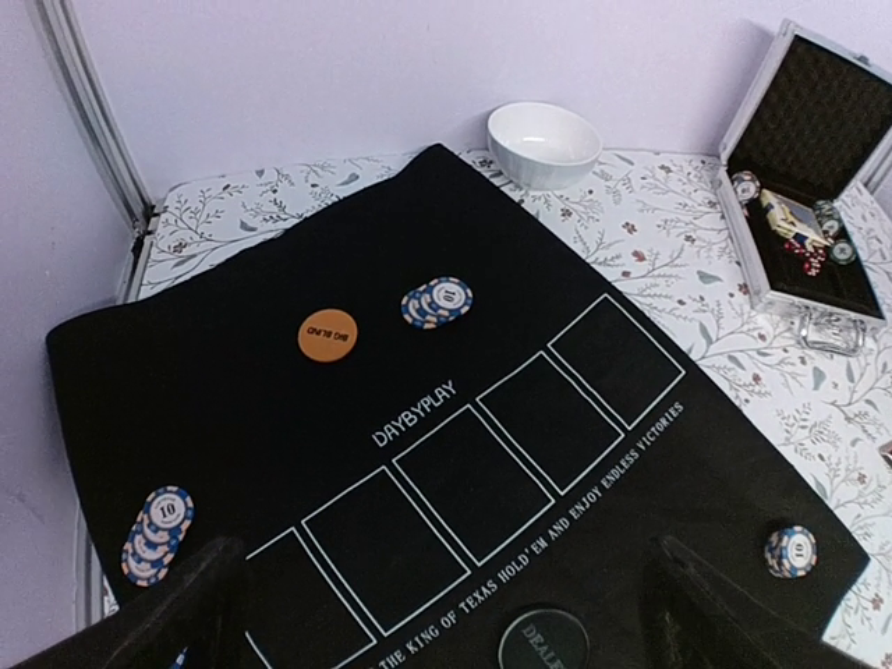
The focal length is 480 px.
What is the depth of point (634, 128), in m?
0.521
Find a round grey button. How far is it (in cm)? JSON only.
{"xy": [547, 640], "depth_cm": 25.4}
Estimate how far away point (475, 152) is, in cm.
51.8
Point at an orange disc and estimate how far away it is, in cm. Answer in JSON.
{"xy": [326, 335], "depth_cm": 37.3}
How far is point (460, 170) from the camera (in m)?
0.468
